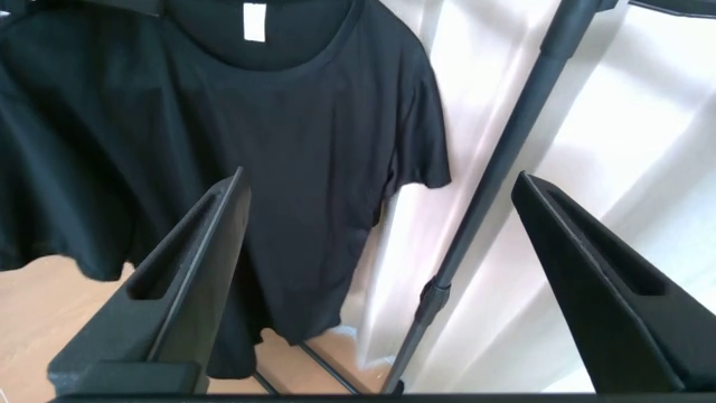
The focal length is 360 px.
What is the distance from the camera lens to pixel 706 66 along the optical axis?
13.46 inches

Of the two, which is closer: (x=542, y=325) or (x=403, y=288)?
(x=542, y=325)

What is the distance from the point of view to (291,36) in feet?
1.543

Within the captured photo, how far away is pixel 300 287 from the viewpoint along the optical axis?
81.8 centimetres

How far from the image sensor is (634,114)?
1.313 ft

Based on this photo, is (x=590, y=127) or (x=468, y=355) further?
(x=468, y=355)

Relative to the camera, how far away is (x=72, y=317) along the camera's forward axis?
45.26 inches

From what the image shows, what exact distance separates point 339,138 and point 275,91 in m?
0.135

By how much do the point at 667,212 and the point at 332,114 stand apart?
17.89 inches

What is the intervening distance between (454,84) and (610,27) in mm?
196

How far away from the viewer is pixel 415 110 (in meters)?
0.567

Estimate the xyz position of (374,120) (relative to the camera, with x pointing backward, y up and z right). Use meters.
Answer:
(-0.583, 0.131, 0.033)

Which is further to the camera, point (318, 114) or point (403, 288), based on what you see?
point (403, 288)

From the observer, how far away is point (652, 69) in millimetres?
366

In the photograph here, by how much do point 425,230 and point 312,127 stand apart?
1.120ft

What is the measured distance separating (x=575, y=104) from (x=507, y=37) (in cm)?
11.5

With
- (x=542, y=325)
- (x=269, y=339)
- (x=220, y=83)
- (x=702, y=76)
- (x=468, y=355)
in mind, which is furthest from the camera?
(x=269, y=339)

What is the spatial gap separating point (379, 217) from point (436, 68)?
343 mm

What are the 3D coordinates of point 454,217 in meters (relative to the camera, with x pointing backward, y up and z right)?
(-0.664, -0.031, 0.187)

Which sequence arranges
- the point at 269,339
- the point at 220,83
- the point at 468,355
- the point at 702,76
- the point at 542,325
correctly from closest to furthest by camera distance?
1. the point at 702,76
2. the point at 220,83
3. the point at 542,325
4. the point at 468,355
5. the point at 269,339

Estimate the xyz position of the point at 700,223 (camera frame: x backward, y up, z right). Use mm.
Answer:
(-404, -26, 398)

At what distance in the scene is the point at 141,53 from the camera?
0.440 meters

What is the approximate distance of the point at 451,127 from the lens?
566mm
